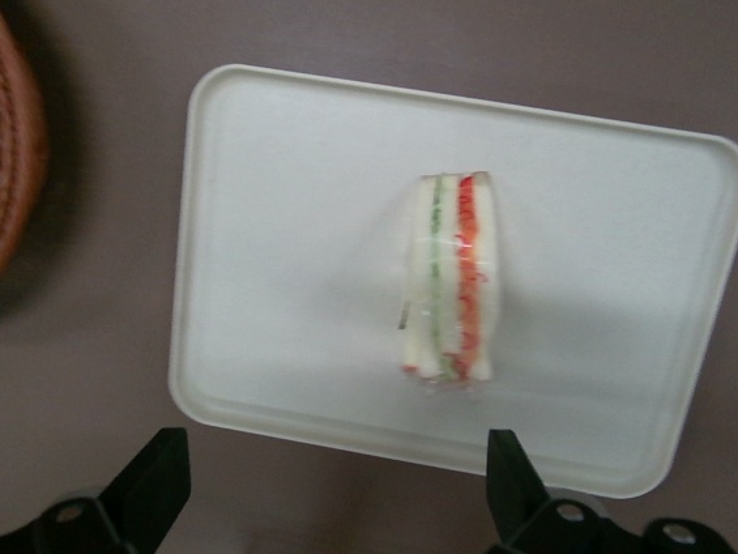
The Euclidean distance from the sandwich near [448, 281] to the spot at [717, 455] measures 242 mm.
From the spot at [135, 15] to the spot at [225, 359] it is 252 mm.
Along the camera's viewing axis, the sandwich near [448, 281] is 338 mm out.
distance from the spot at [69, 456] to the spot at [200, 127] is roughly 295 mm
